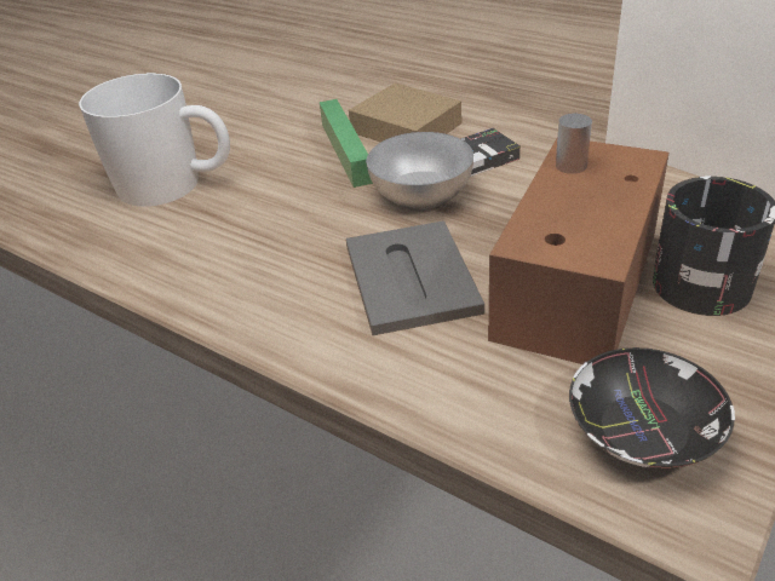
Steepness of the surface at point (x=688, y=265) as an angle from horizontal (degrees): 90
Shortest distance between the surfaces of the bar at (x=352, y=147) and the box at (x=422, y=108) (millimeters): 5
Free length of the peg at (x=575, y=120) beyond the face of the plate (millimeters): 34
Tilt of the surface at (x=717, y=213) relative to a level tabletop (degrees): 90
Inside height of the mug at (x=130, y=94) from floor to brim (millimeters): 80
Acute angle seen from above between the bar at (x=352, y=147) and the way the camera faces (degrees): 13
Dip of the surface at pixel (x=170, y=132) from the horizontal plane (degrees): 88
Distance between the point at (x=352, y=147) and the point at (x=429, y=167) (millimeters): 68
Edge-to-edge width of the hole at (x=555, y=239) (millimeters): 13
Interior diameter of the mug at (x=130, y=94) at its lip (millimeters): 80
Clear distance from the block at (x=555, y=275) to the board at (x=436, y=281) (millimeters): 11
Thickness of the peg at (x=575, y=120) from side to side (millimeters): 21
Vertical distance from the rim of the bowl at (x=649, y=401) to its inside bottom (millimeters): 20
